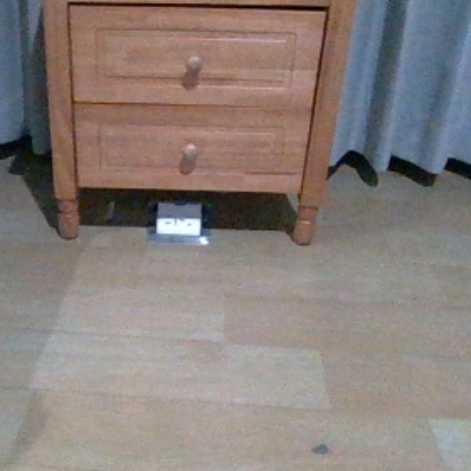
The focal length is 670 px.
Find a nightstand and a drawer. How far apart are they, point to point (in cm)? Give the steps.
Nightstand: at (197, 41), depth ≈ 100.6 cm
Drawer: at (138, 54), depth ≈ 102.2 cm
Gap across the image ≈ 9.0 cm
Depth gap = 102.2 - 100.6 = 1.6 cm
Straight-line distance = √(gap across the image² + depth gap²) = √(9.0² + 1.6²) = 9.1 cm
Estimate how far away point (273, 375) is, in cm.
90.4
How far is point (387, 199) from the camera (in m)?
1.369
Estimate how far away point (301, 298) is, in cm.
105.8
